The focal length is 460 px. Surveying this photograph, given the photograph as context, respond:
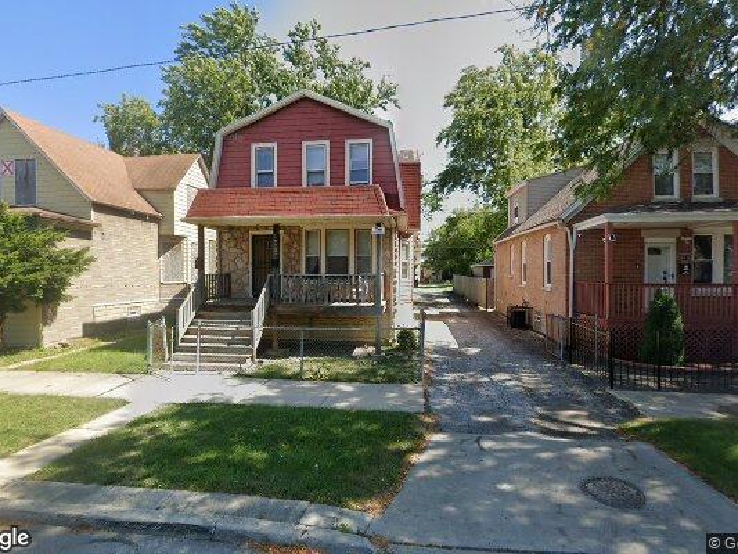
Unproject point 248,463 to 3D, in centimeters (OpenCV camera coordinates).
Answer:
(-146, 225, 553)

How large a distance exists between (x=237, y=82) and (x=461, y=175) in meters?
17.6

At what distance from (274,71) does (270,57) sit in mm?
1142

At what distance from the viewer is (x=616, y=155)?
10.1m

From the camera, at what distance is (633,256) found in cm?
1396

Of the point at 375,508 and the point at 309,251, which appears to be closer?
the point at 375,508

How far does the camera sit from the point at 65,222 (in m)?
14.9

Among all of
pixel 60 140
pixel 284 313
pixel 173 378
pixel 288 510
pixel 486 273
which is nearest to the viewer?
pixel 288 510

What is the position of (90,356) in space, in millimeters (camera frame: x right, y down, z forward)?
(-7717, 2206, 12604)

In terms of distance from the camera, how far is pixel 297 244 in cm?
1443

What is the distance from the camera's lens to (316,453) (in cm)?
583

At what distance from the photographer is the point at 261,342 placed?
13.1m

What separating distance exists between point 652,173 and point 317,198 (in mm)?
9912

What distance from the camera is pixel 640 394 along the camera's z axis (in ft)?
29.0

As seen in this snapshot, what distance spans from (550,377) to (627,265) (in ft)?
19.0

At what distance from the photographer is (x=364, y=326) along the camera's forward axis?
13633 mm

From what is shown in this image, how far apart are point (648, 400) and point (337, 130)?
1093 cm

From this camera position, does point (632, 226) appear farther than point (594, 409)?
Yes

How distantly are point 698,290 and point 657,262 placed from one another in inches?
75.0

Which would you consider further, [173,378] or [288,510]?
[173,378]

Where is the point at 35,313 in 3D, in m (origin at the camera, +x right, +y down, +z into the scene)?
(-10.35, 1.14, 14.07)

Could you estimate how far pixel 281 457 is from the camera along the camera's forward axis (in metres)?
5.69

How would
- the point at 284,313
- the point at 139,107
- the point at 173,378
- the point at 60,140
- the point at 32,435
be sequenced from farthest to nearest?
the point at 139,107
the point at 60,140
the point at 284,313
the point at 173,378
the point at 32,435
